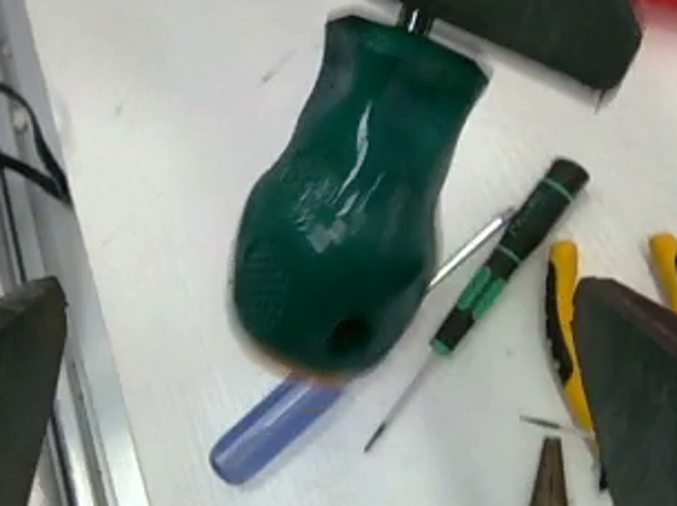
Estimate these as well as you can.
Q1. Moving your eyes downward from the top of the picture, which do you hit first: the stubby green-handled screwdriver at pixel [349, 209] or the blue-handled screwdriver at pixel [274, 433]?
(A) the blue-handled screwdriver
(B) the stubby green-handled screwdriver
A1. (B) the stubby green-handled screwdriver

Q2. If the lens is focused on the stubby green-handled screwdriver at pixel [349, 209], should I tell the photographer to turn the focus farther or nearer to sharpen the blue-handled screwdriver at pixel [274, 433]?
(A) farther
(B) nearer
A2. (A) farther

